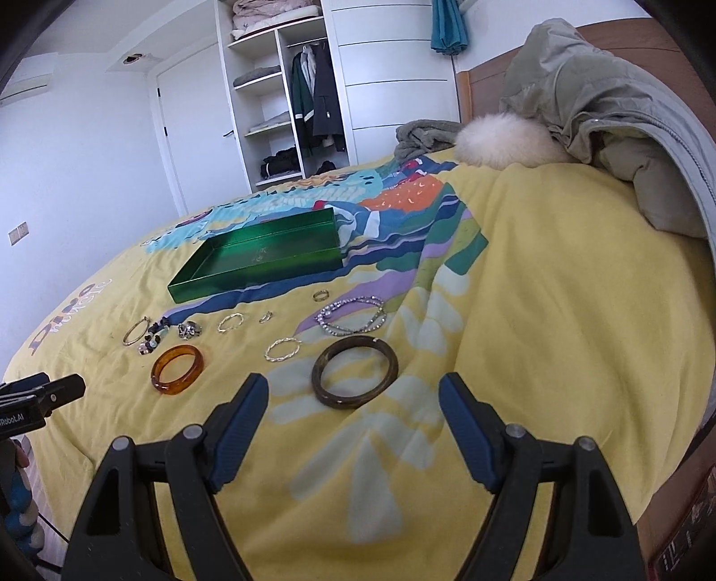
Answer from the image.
Q1. Which is closer to the camera if you compare pixel <347, 174> and pixel <350, 312>?
A1. pixel <350, 312>

Q2. Work out how far pixel <338, 279> is from the camera's viewpoint. (Unit: inches) No need to be exact. Leave out the unit.
A2. 15

Q3. Depth to pixel <141, 152>, please. (Unit: inches) No need to be exact. Leave out the unit.
A3. 67

